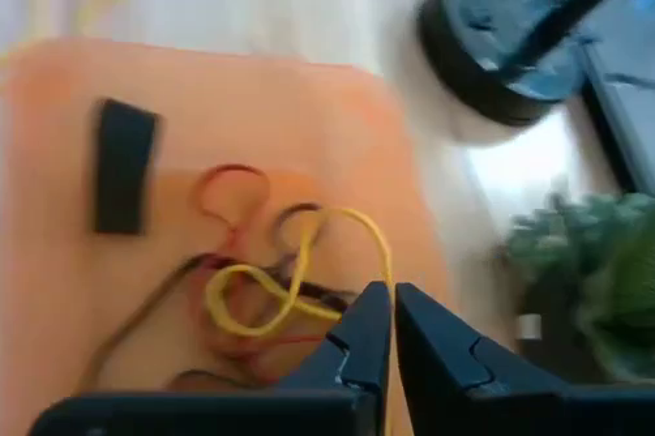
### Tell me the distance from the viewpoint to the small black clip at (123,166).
Its depth is about 14.6 centimeters.

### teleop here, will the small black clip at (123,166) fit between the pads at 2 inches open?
Yes

